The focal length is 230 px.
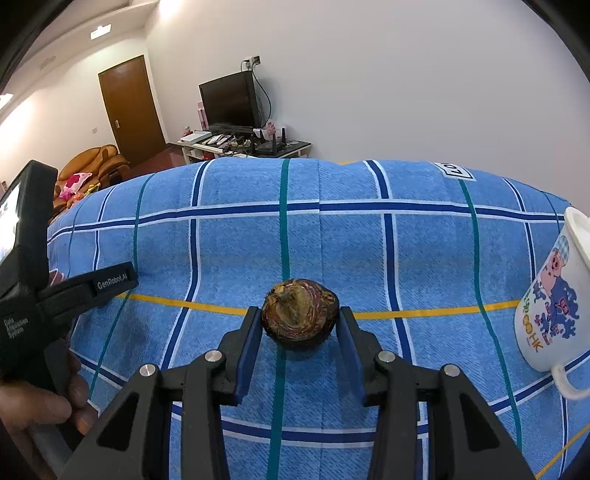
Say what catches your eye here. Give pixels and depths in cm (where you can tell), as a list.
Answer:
- dark brown round fruit [299,314]: 10.2 cm
- white cartoon mug [549,303]

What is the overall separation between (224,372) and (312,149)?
1492 mm

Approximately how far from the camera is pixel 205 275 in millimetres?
174

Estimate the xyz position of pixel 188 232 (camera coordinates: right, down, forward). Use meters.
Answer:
(-0.094, -0.019, 0.179)

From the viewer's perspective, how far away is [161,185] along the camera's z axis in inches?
7.55

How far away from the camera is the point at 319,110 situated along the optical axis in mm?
1141

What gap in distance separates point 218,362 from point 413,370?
0.07m

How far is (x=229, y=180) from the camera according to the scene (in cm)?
17.9

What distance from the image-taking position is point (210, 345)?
0.449 ft

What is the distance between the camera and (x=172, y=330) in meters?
0.14

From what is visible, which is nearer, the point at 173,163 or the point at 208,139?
the point at 208,139

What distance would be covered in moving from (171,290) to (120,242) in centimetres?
9.6

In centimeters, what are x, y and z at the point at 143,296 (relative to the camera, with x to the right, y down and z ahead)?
(-14.0, 3.8, 16.8)

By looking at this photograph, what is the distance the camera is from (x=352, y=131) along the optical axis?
1.09m

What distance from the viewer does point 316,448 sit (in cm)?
8.8

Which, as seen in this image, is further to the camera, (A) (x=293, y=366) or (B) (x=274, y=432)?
(A) (x=293, y=366)

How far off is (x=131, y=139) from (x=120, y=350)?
4445 millimetres

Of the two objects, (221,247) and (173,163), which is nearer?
(221,247)
